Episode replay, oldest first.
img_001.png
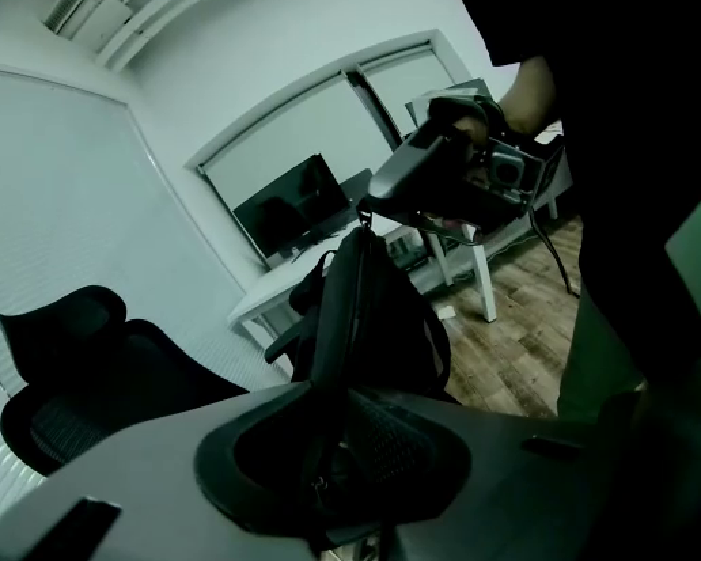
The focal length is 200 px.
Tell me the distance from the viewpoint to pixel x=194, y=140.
1105 millimeters.

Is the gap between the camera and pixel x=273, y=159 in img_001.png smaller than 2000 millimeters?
Yep.

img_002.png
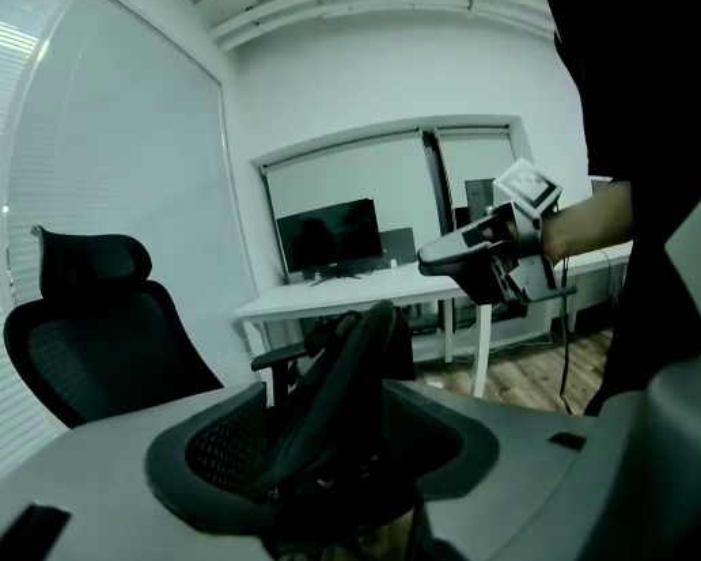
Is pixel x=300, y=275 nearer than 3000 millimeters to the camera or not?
Yep.

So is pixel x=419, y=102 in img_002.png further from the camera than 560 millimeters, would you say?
Yep.

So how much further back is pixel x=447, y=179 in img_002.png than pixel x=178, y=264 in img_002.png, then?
878 millimeters.

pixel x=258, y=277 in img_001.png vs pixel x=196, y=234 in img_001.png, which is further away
Pixel x=258, y=277 in img_001.png.

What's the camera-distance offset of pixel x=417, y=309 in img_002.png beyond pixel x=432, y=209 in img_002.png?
758 millimeters.

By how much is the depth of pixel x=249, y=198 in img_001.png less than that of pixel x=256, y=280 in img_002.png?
211 millimeters.

